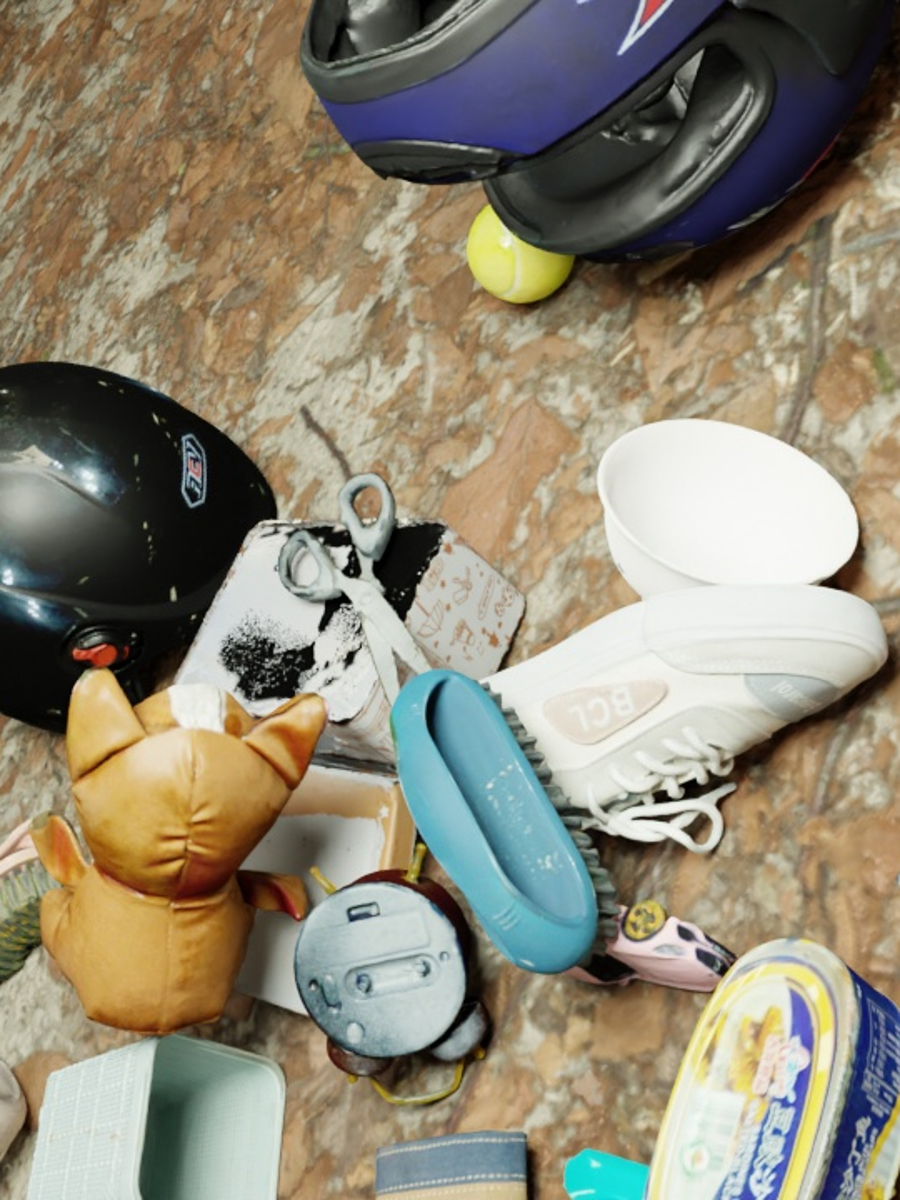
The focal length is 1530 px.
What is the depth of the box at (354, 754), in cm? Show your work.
Edge pixels: (473, 553), (238, 992)
Physical span parallel to the image plane ≈ 27.6 cm
Apparent span = √((473 − 238)² + (992 − 553)²) = 498 px
Depth = focal length × physical span / apparent span = 1530 × 27.6 / 498 = 84.8 cm
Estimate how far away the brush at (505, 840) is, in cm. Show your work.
Edge pixels: (409, 681), (585, 965)
Physical span parallel to the image plane ≈ 14.1 cm
Apparent span = √((585 − 409)² + (965 − 681)²) = 334 px
Depth = focal length × physical span / apparent span = 1530 × 14.1 / 334 = 64.6 cm
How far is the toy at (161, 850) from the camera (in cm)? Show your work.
Edge pixels: (177, 685), (177, 1032)
Physical span parallel to the image plane ≈ 17.1 cm
Apparent span = 1032 − 685 = 347 px
Depth = focal length × physical span / apparent span = 1530 × 17.1 / 347 = 75.4 cm
